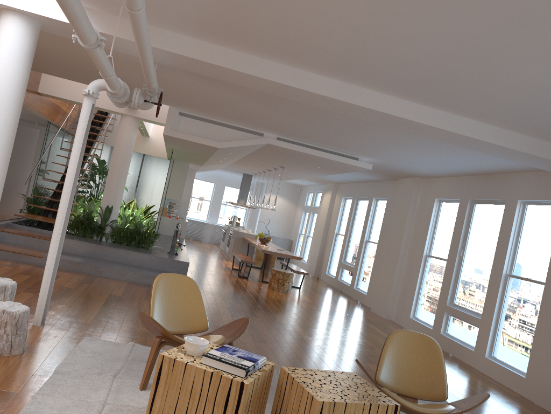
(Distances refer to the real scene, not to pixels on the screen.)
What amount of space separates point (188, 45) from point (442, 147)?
3.41m

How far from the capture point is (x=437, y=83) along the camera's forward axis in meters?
4.02

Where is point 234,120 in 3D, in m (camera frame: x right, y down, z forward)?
(-0.63, -1.31, 7.26)

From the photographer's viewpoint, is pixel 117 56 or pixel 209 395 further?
pixel 117 56

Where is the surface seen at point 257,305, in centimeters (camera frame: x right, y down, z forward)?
(-28, 154, 748)

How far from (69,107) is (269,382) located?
29.4 feet

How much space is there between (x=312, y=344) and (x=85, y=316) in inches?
103

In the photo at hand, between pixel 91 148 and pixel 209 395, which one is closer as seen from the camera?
pixel 209 395

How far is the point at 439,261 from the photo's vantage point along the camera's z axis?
314 inches

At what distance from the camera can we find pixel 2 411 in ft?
8.88

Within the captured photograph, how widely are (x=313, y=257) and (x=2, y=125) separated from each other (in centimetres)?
1067

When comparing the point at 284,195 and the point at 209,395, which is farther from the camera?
the point at 284,195

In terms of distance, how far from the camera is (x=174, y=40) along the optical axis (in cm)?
420

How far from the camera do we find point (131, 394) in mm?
3285

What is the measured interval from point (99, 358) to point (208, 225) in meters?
13.5

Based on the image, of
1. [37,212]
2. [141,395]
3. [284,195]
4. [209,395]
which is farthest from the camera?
[284,195]

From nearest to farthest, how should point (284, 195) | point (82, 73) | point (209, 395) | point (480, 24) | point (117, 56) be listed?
point (209, 395) < point (480, 24) < point (117, 56) < point (82, 73) < point (284, 195)

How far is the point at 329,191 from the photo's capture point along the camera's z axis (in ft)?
45.4

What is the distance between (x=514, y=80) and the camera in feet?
11.8

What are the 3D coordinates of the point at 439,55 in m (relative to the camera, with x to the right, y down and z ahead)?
(1.18, -1.09, 3.44)

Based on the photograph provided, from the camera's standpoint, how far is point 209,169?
14504 mm

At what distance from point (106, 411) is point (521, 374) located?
491 cm

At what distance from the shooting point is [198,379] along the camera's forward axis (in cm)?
260
